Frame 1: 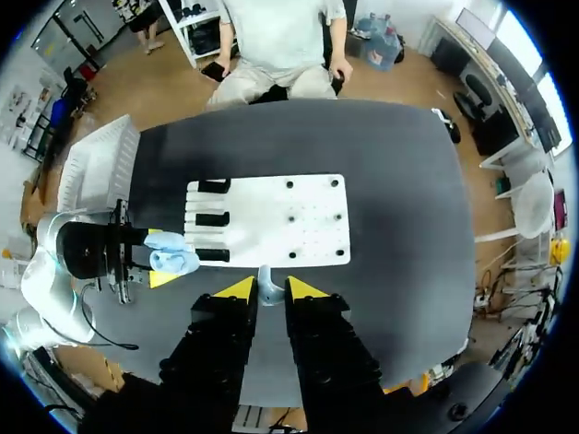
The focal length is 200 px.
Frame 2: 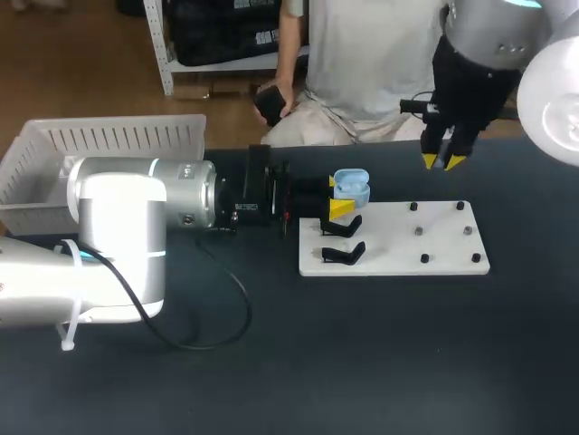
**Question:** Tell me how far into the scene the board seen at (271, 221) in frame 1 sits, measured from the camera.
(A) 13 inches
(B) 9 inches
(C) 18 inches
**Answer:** (A) 13 inches

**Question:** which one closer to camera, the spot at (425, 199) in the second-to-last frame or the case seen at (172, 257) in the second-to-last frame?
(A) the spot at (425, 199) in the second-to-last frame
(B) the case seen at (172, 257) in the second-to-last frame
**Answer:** (B) the case seen at (172, 257) in the second-to-last frame

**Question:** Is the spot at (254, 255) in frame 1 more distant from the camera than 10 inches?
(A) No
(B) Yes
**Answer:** (B) Yes

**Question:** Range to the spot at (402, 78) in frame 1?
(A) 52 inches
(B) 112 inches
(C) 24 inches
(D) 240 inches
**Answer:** (A) 52 inches

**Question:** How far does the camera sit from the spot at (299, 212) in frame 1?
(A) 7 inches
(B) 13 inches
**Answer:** (B) 13 inches

